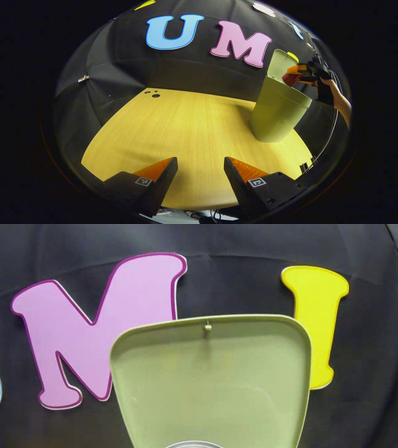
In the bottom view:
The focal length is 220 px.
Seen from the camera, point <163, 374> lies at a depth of 198 mm.
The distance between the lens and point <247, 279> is 369 mm.
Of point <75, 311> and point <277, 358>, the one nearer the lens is point <277, 358>.
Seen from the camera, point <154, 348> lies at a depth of 195 mm.
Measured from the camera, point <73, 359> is 362 mm away.
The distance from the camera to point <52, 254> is 319 mm.
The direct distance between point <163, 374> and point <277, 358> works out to 110 mm.
